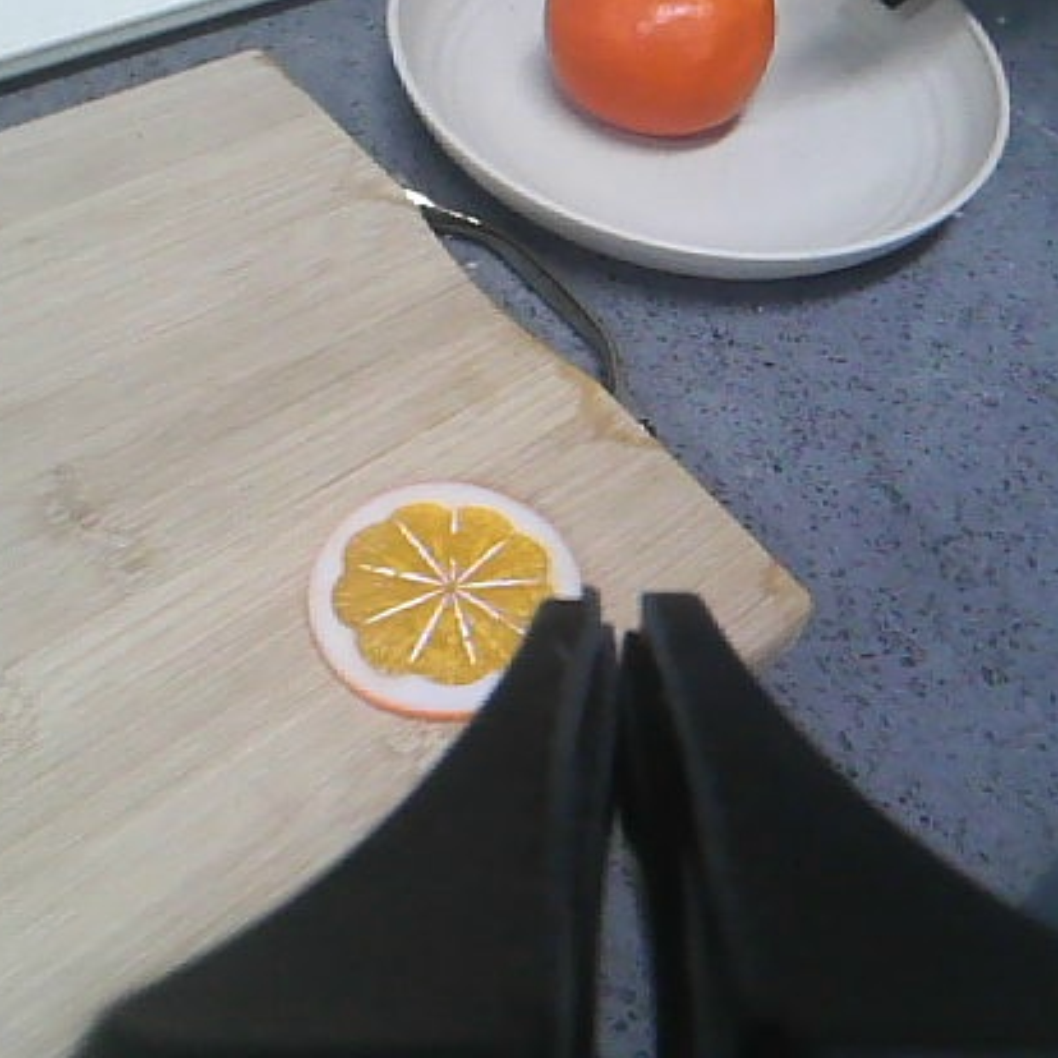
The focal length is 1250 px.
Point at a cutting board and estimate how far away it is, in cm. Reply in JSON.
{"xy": [80, 497], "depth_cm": 27.7}
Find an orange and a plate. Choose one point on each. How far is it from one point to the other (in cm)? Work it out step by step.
Orange: pixel (660, 19), depth ≈ 36.6 cm
Plate: pixel (872, 149), depth ≈ 41.8 cm
Offset in the image plane ≈ 7.8 cm
Depth offset = 41.8 − 36.6 = 5.2 cm
Total distance = √(offset in the image plane² + depth offset²) = √(7.8² + 5.2²) = 9.4 cm
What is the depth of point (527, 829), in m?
0.08
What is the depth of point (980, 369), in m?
0.36
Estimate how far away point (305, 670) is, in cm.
25.8
